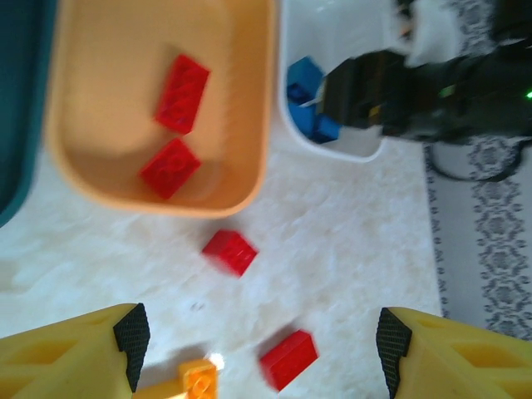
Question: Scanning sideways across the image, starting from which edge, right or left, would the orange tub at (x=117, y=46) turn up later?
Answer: right

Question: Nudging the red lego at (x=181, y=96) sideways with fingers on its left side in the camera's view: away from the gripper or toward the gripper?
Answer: toward the gripper

